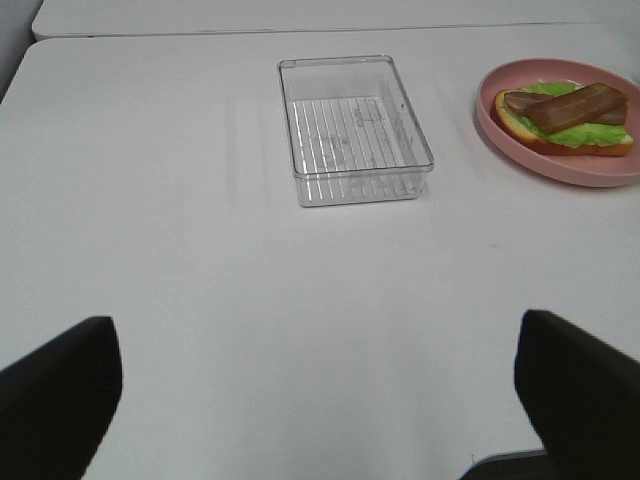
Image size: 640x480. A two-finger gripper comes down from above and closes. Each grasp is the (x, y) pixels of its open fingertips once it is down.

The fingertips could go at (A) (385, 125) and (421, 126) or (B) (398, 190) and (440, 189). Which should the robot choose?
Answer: A

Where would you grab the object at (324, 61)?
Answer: [[378, 119], [415, 100]]

